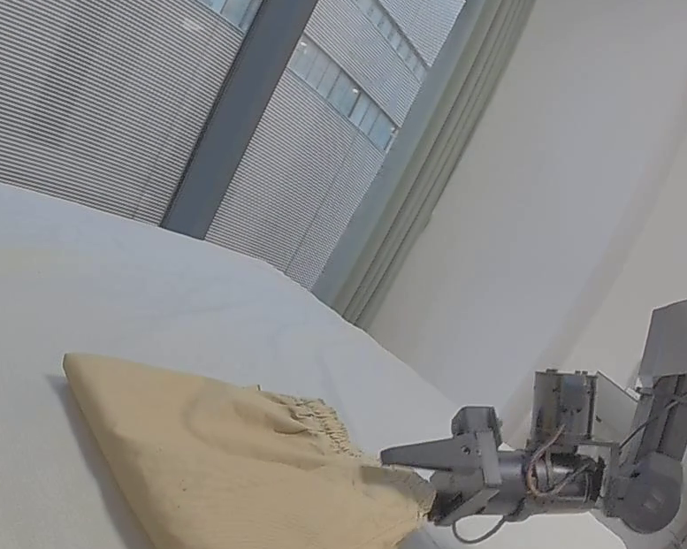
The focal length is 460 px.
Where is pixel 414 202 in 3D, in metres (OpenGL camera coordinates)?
(0.312, 0.316, -2.141)

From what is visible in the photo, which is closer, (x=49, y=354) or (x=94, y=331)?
(x=49, y=354)

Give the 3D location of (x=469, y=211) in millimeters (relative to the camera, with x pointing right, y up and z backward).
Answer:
(580, 294, -2257)

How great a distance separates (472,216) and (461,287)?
12.98 inches

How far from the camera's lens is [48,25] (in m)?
0.983

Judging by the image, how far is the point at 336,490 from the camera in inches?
12.09

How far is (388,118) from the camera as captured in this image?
6.753 ft

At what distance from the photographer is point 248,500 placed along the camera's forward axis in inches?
9.75

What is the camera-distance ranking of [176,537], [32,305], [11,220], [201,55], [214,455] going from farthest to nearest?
1. [201,55]
2. [11,220]
3. [32,305]
4. [214,455]
5. [176,537]

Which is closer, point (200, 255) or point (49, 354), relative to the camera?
point (49, 354)

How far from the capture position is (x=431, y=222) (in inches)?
91.34

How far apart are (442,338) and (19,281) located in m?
1.960

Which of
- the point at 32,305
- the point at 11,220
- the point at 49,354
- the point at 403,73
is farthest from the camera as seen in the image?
the point at 403,73

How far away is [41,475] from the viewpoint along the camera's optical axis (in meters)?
0.206

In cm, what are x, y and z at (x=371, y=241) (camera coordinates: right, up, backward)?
(11.8, 13.5, -201.2)

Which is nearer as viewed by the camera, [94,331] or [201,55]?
[94,331]

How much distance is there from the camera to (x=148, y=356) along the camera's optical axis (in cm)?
43.2

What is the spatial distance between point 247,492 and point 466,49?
210.9 cm

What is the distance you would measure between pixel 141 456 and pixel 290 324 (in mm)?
712

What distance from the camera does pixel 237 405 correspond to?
36.5cm

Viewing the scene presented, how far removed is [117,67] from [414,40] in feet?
4.202

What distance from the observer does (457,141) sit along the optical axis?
7.274 ft

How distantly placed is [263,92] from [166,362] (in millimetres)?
1205
